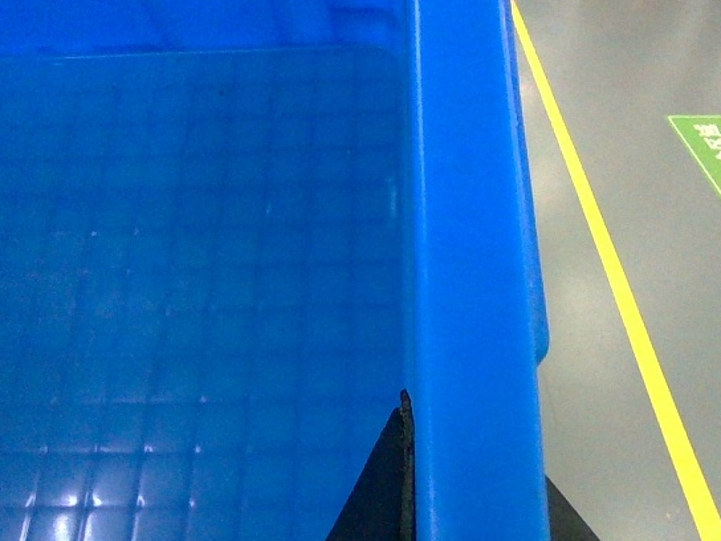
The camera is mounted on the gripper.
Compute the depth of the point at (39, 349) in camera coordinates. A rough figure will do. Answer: 243 mm.
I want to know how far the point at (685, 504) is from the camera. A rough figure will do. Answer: 1078 mm.
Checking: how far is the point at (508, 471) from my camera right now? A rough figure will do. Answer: 63 mm.
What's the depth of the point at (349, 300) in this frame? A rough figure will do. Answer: 238 mm.
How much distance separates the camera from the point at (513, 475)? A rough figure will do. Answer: 62 mm.
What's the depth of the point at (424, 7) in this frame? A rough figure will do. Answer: 90 mm.
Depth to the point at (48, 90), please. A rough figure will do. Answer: 294 mm.
